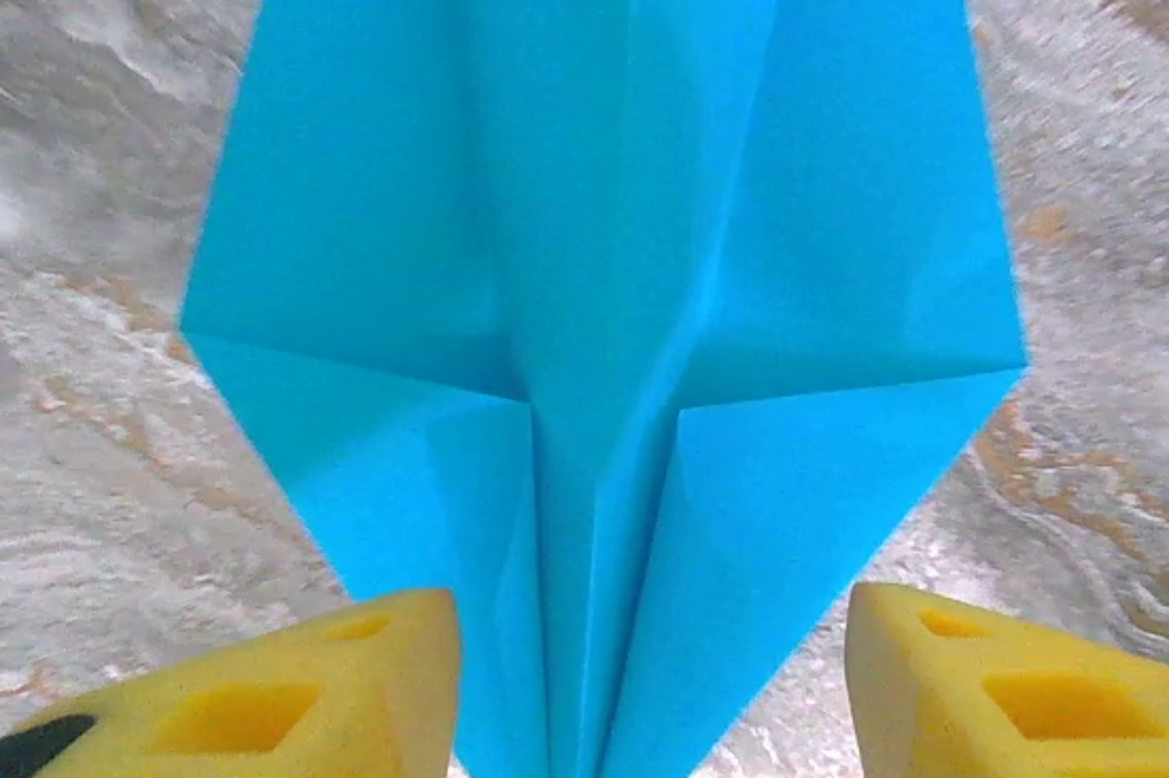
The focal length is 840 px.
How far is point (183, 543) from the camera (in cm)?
15.0
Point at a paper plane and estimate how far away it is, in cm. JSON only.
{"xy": [605, 234], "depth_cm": 11.6}
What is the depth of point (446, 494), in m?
0.12
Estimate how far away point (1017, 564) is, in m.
0.16
